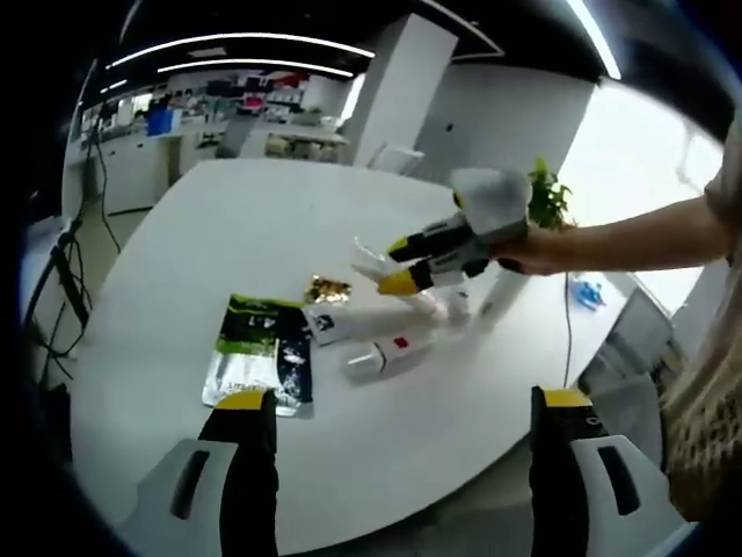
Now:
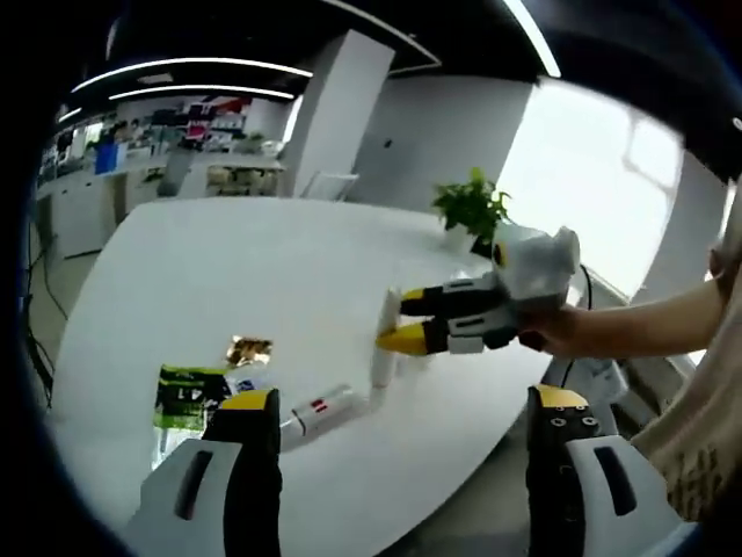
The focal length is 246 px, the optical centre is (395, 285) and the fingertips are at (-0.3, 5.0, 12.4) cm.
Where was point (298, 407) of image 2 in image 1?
[381, 342]
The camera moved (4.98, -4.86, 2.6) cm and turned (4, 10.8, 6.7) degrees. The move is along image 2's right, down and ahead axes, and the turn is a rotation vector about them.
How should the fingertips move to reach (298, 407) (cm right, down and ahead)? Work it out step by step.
Same point in image 1: (381, 342)
Lens distortion: too large to triangulate
Depth ~ 23.2 cm
Right of the camera ~ -10.7 cm
Down from the camera ~ 13.4 cm
From the fingertips = (right, down, depth) - fingertips = (-10.7, 13.4, 23.2) - (-0.3, 5.0, 12.4) = (-10.4, 8.4, 10.8) cm
Between the fingers? no
